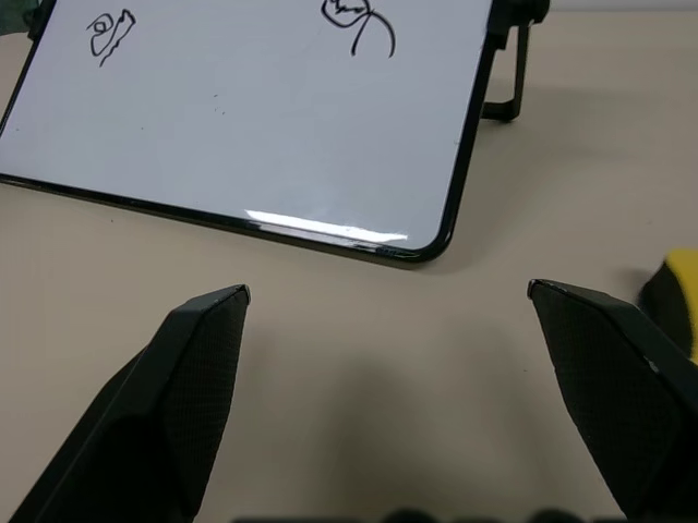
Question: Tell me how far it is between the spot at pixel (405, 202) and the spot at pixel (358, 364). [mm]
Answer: ~66mm

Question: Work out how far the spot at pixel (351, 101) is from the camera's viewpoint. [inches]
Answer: ~7.4in

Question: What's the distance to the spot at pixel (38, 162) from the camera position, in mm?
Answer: ~238mm

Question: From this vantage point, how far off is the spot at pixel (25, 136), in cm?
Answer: ~24.7cm

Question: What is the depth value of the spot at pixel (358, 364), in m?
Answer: ~0.147m

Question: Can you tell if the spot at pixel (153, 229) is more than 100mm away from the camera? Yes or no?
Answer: yes

